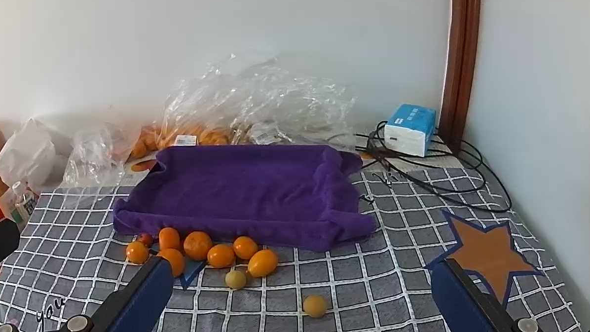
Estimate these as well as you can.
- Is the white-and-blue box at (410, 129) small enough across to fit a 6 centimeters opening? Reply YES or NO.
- NO
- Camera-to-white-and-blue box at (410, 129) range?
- Around 57.2 centimeters.
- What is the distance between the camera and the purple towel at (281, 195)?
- It's roughly 49.5 centimeters from the lens.
